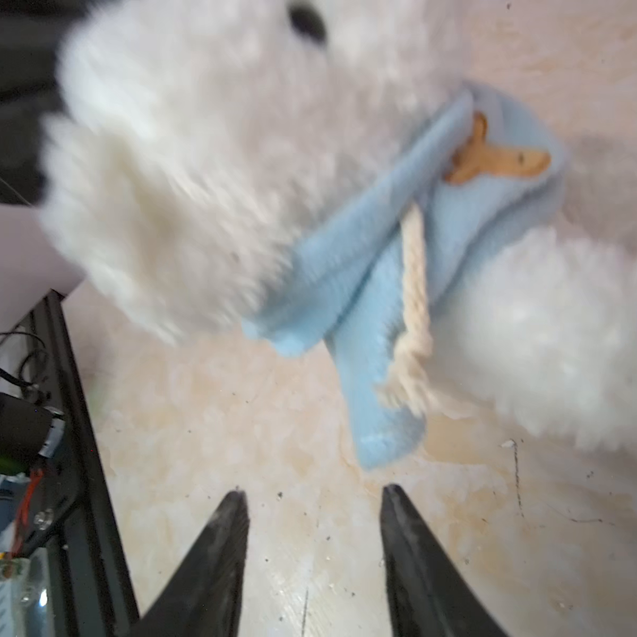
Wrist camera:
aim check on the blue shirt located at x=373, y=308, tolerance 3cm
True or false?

False.

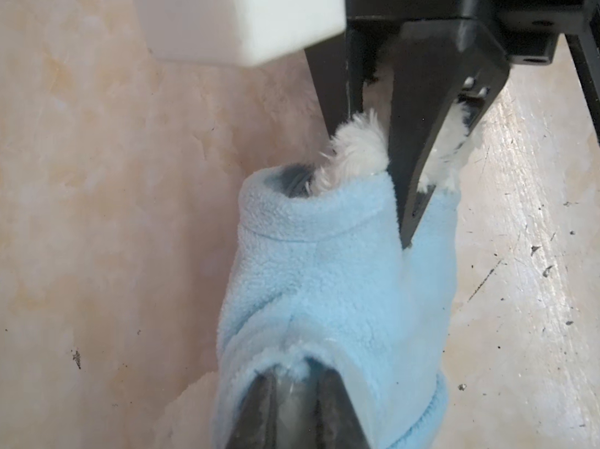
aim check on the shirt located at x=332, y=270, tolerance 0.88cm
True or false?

False.

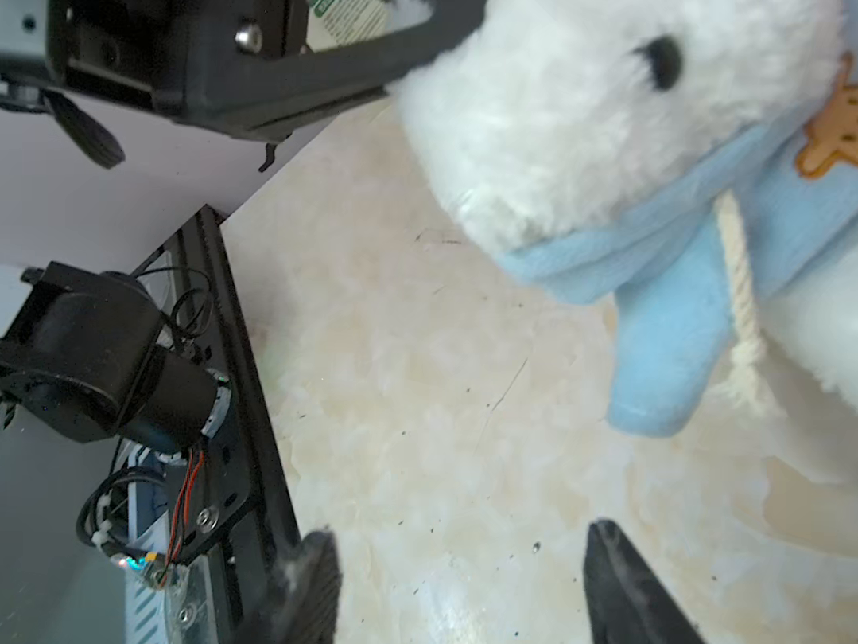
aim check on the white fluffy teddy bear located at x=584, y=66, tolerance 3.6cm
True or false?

False.

